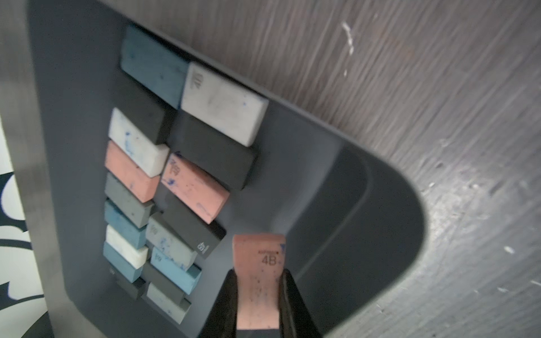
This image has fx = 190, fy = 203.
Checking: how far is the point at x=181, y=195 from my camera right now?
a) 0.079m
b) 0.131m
b
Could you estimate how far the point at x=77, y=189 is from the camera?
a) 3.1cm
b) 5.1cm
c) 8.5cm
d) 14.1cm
d
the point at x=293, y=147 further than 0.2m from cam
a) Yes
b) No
b
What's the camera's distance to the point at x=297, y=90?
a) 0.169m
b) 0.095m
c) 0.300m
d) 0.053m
b
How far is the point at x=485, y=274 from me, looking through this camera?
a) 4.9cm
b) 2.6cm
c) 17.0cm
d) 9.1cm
d
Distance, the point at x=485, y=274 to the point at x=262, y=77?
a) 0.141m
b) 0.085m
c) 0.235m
a
